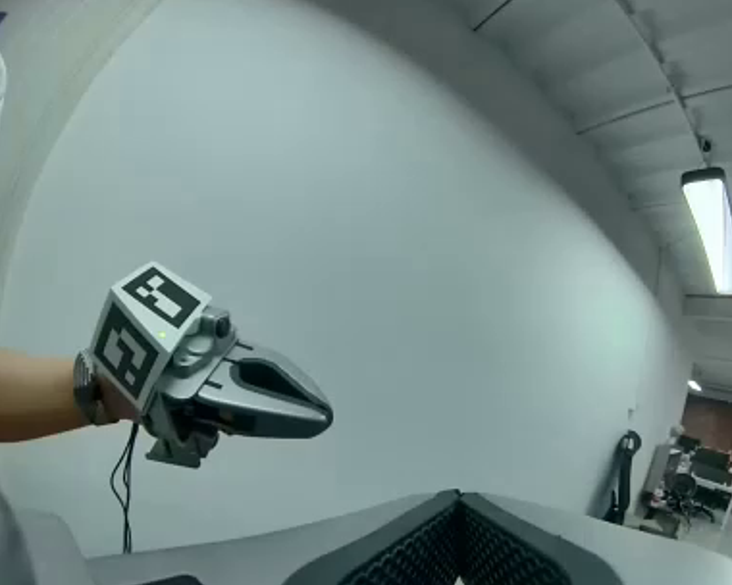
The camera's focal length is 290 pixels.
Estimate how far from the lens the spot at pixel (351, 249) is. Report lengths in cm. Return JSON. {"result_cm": 82.2}
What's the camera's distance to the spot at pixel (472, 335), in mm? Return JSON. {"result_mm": 932}
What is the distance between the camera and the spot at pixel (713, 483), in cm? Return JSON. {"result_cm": 174.9}
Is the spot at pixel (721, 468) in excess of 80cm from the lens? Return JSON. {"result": true}
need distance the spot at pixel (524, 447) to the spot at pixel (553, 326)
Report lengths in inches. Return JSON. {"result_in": 22.1}
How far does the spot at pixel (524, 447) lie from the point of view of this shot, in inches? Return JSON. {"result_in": 39.4}
